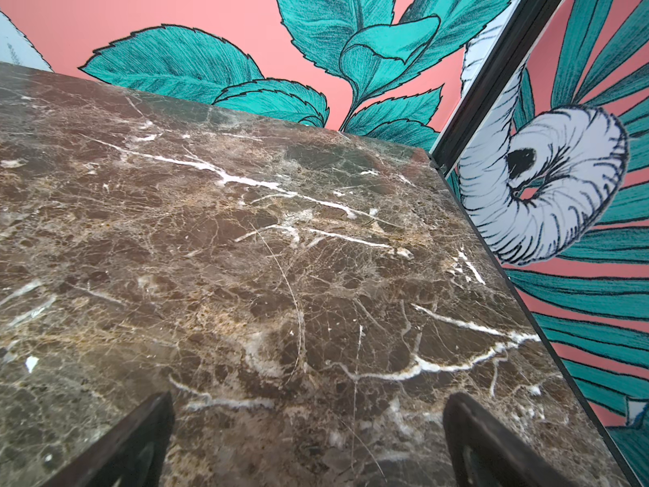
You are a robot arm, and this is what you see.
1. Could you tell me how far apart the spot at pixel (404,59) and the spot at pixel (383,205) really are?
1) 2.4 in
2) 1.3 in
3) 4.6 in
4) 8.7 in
4
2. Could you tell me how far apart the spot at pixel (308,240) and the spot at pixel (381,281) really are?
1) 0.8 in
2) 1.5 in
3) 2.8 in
3
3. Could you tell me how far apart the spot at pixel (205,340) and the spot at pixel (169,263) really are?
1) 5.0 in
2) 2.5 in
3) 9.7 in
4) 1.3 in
2
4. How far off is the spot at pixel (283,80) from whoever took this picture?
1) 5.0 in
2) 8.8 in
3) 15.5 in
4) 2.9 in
3
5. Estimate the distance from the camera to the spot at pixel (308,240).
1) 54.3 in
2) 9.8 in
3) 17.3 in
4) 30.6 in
2
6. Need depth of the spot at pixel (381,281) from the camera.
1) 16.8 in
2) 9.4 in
2
